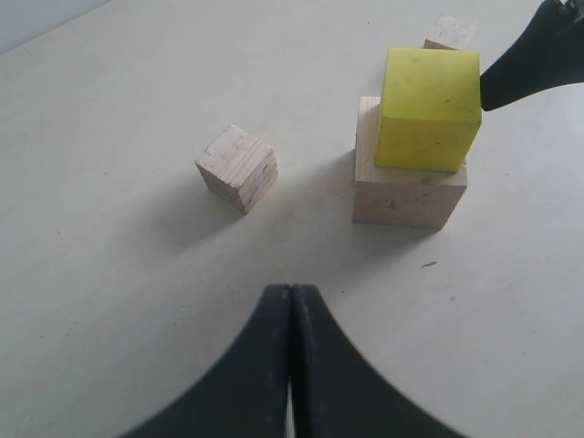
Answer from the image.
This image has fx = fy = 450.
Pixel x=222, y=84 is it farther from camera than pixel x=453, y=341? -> Yep
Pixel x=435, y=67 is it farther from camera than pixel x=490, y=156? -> Nope
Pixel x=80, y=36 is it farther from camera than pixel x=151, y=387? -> Yep
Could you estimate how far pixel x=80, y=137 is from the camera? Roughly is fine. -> By my estimate, pixel x=80, y=137 is 472 millimetres from the camera.
